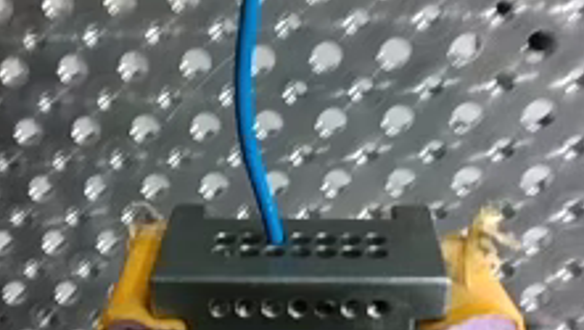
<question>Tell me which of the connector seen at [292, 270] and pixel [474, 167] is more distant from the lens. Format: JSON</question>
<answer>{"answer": "pixel [474, 167]"}</answer>
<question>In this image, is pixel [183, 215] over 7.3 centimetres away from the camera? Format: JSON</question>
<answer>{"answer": true}</answer>
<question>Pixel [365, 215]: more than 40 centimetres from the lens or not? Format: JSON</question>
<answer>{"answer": false}</answer>
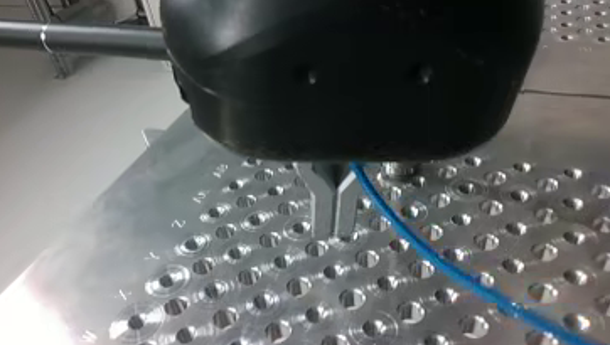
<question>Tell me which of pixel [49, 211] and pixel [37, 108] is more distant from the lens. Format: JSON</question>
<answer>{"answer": "pixel [37, 108]"}</answer>
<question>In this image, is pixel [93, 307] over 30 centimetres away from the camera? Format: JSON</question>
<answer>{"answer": false}</answer>
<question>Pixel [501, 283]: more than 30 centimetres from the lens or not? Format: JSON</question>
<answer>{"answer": false}</answer>
